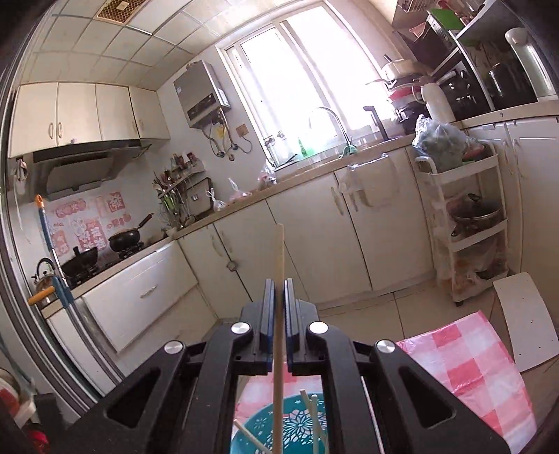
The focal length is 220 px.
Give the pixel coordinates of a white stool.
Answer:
(524, 321)

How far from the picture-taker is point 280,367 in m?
0.099

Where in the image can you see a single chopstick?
(280, 251)

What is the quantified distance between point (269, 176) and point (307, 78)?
882mm

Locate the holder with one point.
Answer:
[290, 426]

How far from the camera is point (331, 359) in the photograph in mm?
61

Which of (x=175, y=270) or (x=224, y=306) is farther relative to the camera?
(x=224, y=306)

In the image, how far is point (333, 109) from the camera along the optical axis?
4.468ft

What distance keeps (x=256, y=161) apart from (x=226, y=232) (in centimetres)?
66.8

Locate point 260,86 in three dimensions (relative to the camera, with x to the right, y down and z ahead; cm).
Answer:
(-15.9, -120.7, 145.7)

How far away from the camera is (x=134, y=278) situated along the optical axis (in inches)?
37.81

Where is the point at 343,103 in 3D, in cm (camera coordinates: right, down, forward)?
(47.6, -96.0, 132.9)

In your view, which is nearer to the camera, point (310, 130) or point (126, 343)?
point (126, 343)

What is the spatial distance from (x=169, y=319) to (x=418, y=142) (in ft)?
5.117

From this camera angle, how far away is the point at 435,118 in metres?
0.767

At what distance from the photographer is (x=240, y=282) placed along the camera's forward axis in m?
1.305

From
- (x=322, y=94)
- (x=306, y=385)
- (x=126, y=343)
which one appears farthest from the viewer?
(x=322, y=94)

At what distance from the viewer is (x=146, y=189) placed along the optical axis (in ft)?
5.858

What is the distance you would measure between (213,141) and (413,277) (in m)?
1.723

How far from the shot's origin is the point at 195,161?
5.481 feet
